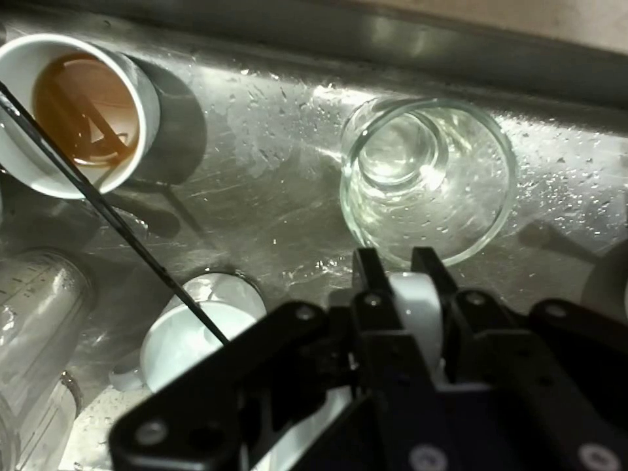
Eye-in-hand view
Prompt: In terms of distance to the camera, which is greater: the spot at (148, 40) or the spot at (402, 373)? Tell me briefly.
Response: That's the spot at (148, 40).

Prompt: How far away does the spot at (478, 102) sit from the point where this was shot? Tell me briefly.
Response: Roughly 13.0 in.

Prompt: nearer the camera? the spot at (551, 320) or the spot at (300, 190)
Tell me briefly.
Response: The spot at (551, 320) sits closer.

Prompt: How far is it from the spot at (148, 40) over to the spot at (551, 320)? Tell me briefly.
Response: About 11.6 in, straight-line.

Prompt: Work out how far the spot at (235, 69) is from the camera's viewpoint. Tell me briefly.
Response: The depth is 12.6 in.

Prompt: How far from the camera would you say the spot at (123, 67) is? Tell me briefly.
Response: Close to 10.5 in.

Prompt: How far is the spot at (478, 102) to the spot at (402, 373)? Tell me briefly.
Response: That's roughly 11.2 in.

